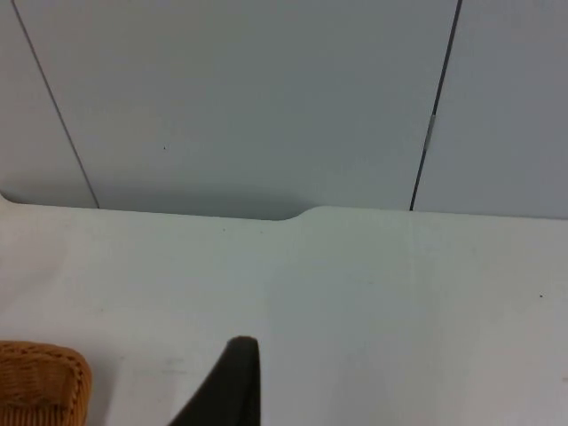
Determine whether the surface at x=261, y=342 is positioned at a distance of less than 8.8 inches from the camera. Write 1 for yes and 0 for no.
0

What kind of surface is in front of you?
It's a mostly bare, white tabletop with a grey panelled partition behind it.

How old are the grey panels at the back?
I can't tell their age from a photo.

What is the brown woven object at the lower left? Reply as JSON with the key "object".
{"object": "basket"}

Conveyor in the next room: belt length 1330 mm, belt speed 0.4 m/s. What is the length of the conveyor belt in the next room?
1330 mm

